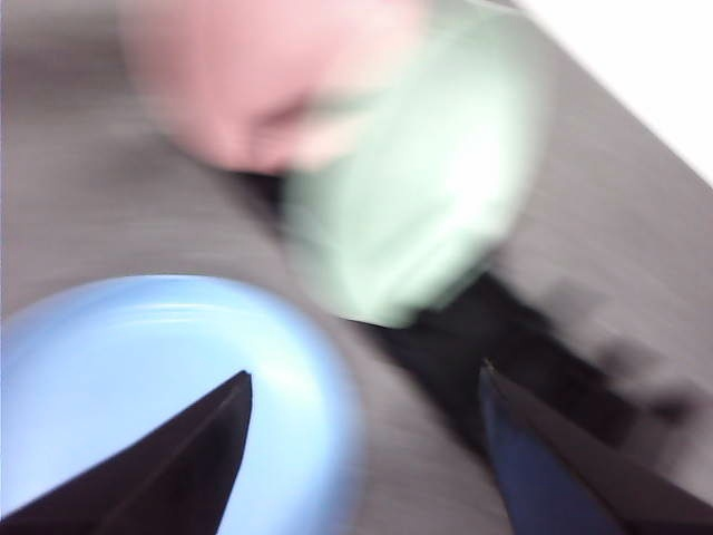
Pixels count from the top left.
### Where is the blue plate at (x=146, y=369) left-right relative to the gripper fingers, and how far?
12.7 centimeters left

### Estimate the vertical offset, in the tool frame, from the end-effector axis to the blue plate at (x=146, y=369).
8.9 centimeters down

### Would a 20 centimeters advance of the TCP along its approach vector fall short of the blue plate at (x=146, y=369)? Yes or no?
no

